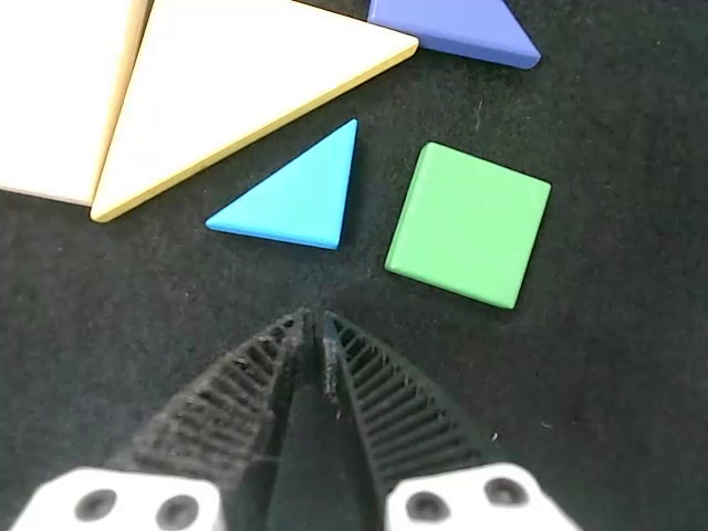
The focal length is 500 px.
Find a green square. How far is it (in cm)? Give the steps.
Location: (467, 222)
Endpoints: (404, 204), (534, 247)
Size in pixels = √((534 − 404)² + (247 − 204)²) = 137 px
Real size ≈ 3.5 cm
Distance from the camera = focal length × real size ÷ size in pixels = 500 × 3.5 ÷ 137 = 12.8 cm
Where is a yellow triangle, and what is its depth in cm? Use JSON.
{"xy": [238, 76], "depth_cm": 13.2}
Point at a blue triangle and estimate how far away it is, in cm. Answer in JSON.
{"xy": [299, 200], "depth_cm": 12.8}
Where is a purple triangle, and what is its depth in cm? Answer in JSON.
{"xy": [454, 25], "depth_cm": 13.6}
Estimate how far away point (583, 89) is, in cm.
14.4
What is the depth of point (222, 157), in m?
0.13
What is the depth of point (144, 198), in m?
0.13
